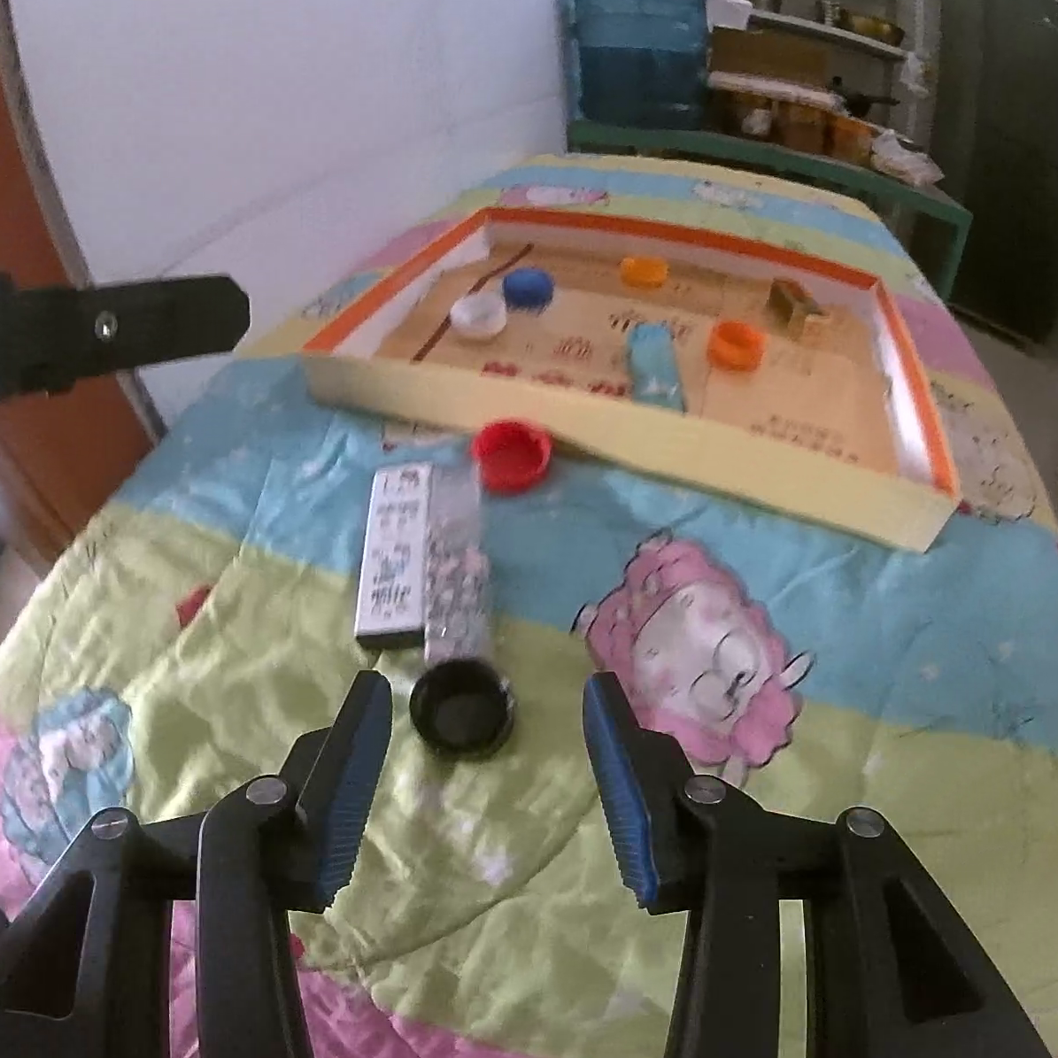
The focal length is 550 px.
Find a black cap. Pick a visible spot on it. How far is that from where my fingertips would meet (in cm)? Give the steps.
Where the fingertips would meet: pixel (495, 693), depth ~ 12.9 cm
Black cap: pixel (460, 711), depth ~ 15.0 cm
Forward = object depth - fingertip depth = 15.0 - 12.9 = 2.1 cm
Right of the fingertips ~ -1.0 cm
Down from the fingertips ~ 1.1 cm
Total distance = sqrt(forward**2 + right**2 + down**2) = sqrt(2.1**2 + (-1.0)**2 + 1.1**2) = 2.6 cm
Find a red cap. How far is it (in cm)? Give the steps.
Position in the image: (513, 454)
Edges: (476, 463), (553, 450)
Size in pixels = sqrt((553 - 476)**2 + (463 - 450)**2) = 78 px
Actual size ~ 3.1 cm
Depth = focal length * actual size / size in pixels = 550 * 3.1 / 78 = 21.9 cm
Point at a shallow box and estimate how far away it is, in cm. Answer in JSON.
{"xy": [590, 428], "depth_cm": 20.6}
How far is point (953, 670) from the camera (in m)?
0.142
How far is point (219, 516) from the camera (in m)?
0.222
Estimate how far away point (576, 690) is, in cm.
16.0
